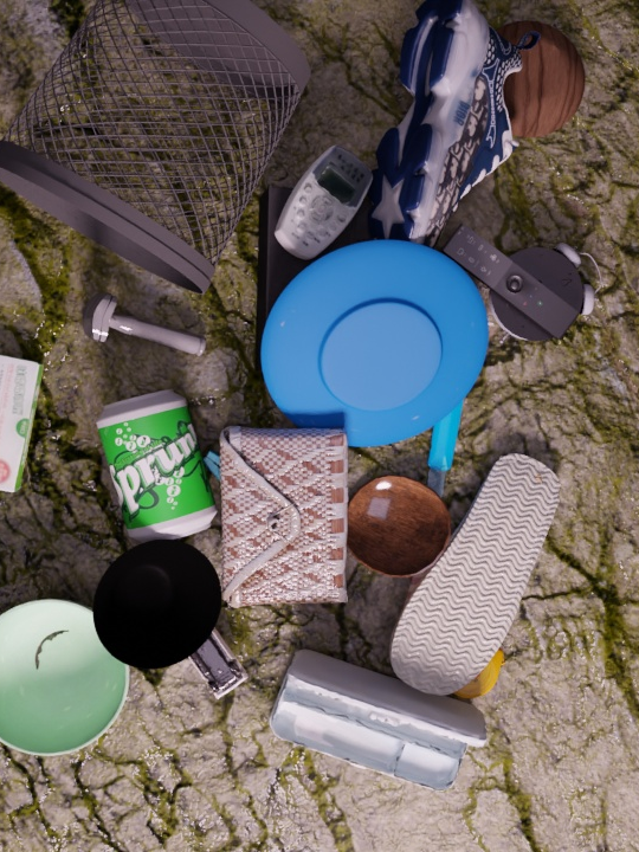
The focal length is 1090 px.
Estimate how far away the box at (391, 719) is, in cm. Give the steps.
Edge pixels: (284, 675), (487, 743)
Actual span across the line of sight ≈ 21.4 cm
Apparent span = √((487 − 284)² + (743 − 675)²) = 214 px
Distance = focal length × actual span / apparent span = 1090 × 21.4 / 214 = 109.0 cm
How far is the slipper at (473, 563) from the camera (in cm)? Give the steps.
Edge pixels: (550, 469), (412, 688)
Actual span across the line of sight ≈ 26.6 cm
Apparent span = √((550 − 412)² + (688 − 469)²) = 259 px
Distance = focal length × actual span / apparent span = 1090 × 26.6 / 259 = 111.9 cm
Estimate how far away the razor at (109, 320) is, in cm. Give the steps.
Edge pixels: (89, 301), (203, 354)
Actual span across the line of sight ≈ 12.4 cm
Apparent span = √((203 − 89)² + (354 − 301)²) = 126 px
Distance = focal length × actual span / apparent span = 1090 × 12.4 / 126 = 107.3 cm
